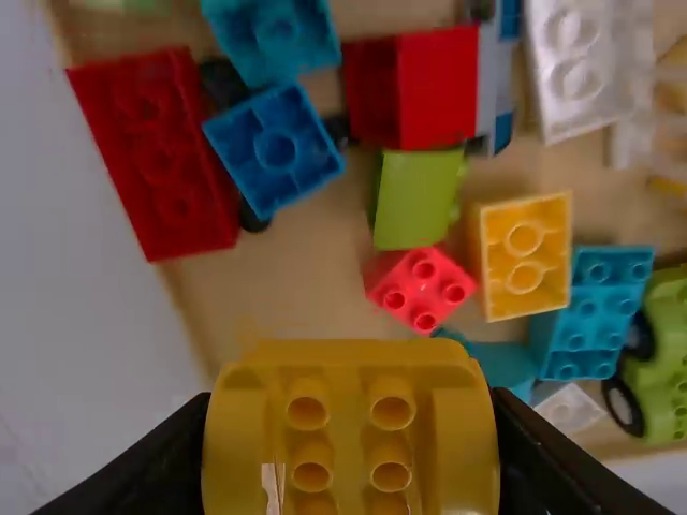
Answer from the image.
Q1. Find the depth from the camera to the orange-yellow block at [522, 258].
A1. Its depth is about 0.160 m.

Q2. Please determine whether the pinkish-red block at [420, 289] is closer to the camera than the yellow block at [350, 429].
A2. nope

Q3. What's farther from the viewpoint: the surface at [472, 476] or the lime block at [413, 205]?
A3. That's the lime block at [413, 205].

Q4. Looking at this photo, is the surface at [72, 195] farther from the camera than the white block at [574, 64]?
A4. yep

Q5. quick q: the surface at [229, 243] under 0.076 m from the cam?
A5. nope

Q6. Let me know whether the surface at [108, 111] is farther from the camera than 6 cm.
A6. yep

